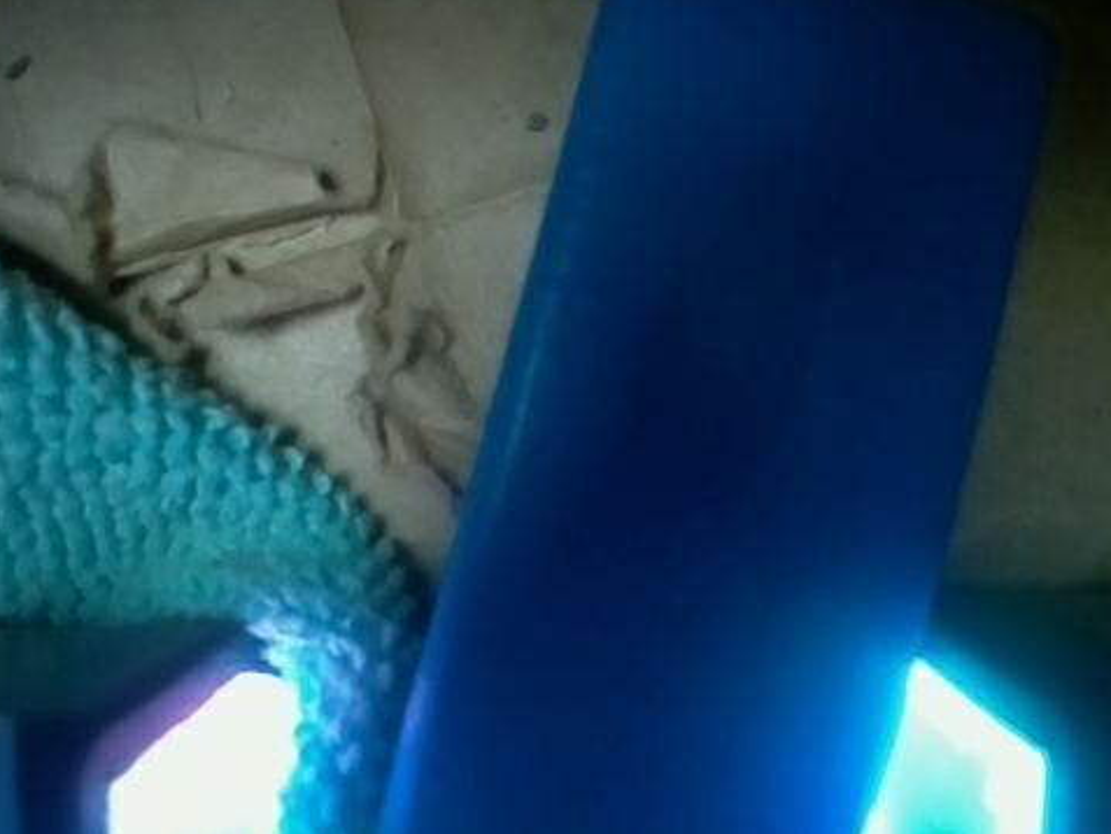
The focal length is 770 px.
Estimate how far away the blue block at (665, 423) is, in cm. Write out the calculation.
Actual size ≈ 3.8 cm
Edge pixels: (501, 379), (955, 503)
Apparent size = sqrt((955 - 501)^2 + (503 - 379)^2) = 471 px
Depth = focal length * actual size / apparent size = 770 * 3.8 / 471 = 6.2 cm
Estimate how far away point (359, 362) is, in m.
0.064
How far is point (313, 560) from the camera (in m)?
0.067
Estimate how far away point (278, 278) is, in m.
0.062
